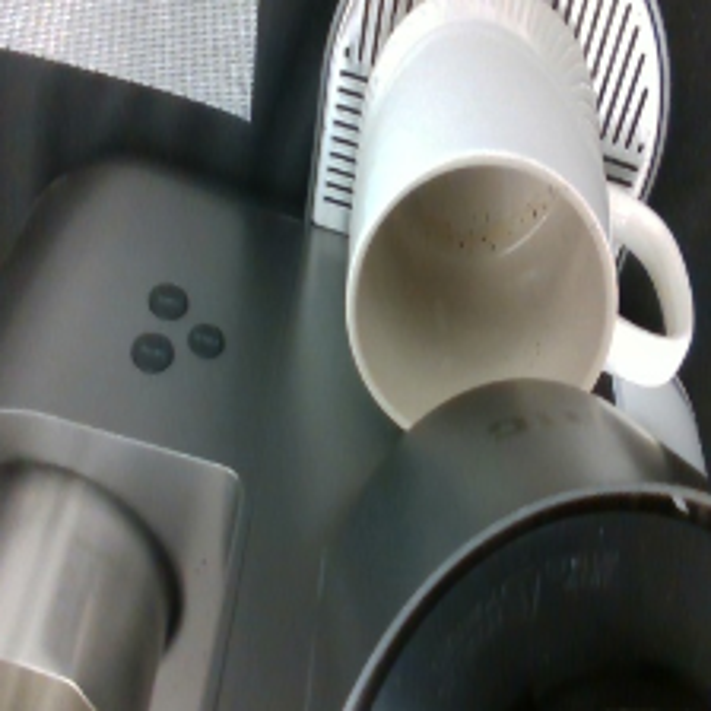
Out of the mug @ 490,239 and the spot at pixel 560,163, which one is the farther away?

the mug @ 490,239

